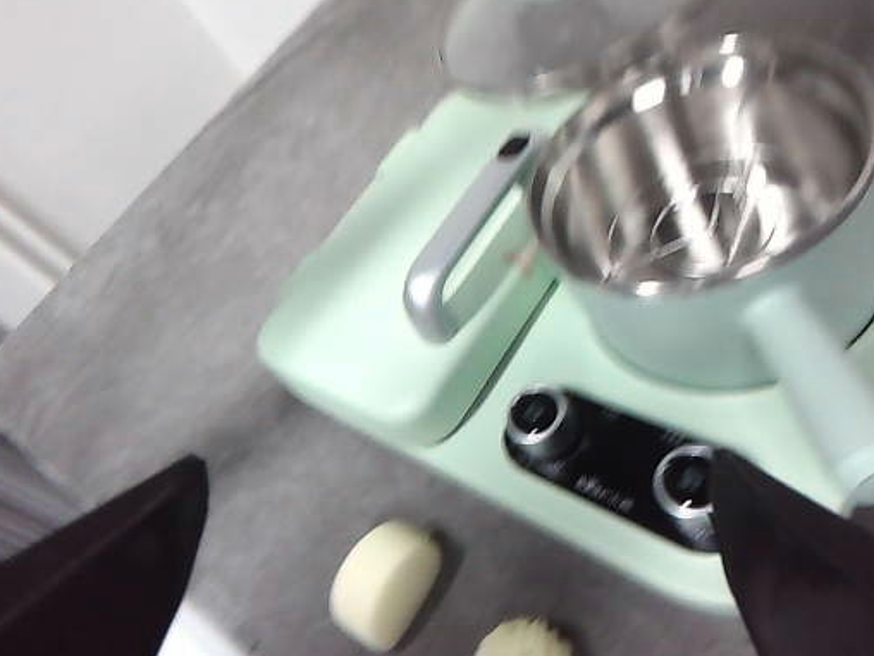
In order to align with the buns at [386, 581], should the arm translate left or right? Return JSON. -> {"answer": "left"}
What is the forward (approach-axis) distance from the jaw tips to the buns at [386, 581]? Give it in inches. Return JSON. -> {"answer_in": 8.8}
